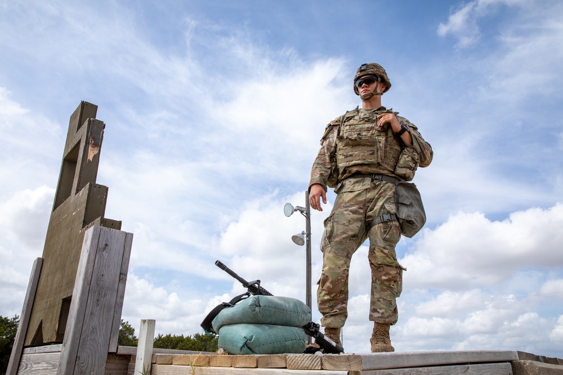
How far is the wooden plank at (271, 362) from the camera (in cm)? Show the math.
Edge pixels: (257, 361), (286, 361)
True size ~ 12.2 cm
Size in the image = 286 - 257 = 29 px
Focal length ~ 440 px
Distance from the camera = focal length * true size / size in the image = 440 * 12.2 / 29 = 185.1 cm
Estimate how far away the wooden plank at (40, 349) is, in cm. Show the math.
Edge pixels: (23, 350), (62, 347)
True size ~ 31.4 cm
Size in the image = sqrt((62 - 23)**2 + (350 - 347)**2) = 39 px
Distance from the camera = focal length * true size / size in the image = 440 * 31.4 / 39 = 354.3 cm
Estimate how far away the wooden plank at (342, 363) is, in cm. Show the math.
Edge pixels: (322, 363), (362, 362)
True size ~ 14.9 cm
Size in the image = sqrt((362 - 322)**2 + (363 - 362)**2) = 40 px
Distance from the camera = focal length * true size / size in the image = 440 * 14.9 / 40 = 163.9 cm
